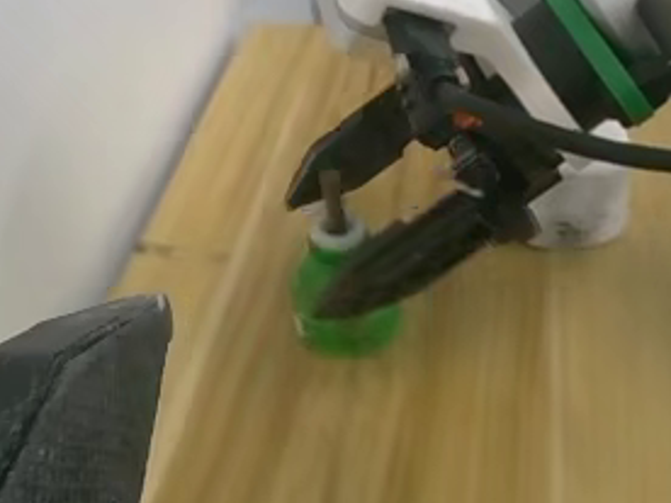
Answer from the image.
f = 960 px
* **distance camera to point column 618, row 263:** 39.8 centimetres
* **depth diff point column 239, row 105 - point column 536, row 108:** 21.9 centimetres
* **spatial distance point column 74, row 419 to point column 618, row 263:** 35.0 centimetres
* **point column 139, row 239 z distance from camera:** 45.1 centimetres
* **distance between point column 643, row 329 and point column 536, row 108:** 11.1 centimetres
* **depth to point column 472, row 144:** 30.9 centimetres
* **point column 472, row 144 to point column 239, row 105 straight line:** 24.6 centimetres
